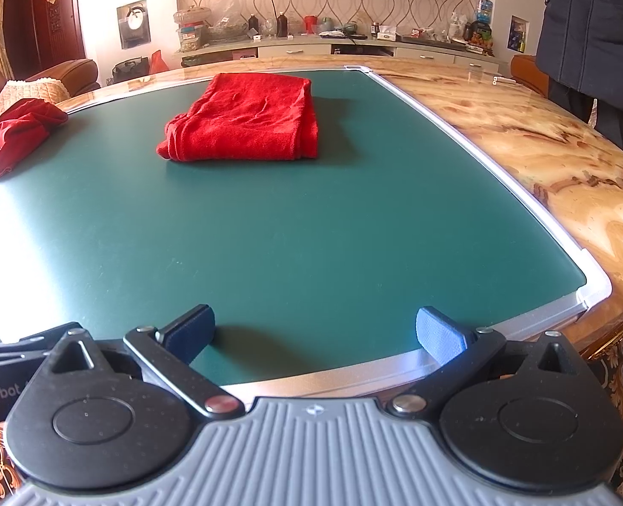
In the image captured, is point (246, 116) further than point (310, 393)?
Yes

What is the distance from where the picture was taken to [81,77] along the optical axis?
1.06m

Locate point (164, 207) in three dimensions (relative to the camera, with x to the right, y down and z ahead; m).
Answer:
(-0.113, -0.034, 0.223)

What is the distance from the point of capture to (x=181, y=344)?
100mm

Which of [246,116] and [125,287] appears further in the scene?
[246,116]

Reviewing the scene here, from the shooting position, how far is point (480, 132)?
1.204ft

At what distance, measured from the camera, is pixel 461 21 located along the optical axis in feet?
5.83

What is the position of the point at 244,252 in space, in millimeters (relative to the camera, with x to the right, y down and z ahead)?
(-41, 0, 190)

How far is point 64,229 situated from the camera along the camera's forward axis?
0.21 meters

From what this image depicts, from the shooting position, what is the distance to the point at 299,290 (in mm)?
171

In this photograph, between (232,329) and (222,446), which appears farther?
(232,329)

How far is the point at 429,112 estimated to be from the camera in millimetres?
370

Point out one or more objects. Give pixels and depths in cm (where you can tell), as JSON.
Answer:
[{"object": "marbled table", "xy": [548, 138], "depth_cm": 38.8}, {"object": "dark coat", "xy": [595, 36]}]

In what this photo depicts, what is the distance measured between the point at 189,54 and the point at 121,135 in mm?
1714

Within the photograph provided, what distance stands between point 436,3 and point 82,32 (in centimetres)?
268.4

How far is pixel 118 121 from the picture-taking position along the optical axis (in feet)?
1.24

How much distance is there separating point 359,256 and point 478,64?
2432 millimetres

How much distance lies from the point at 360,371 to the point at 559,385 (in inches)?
3.67
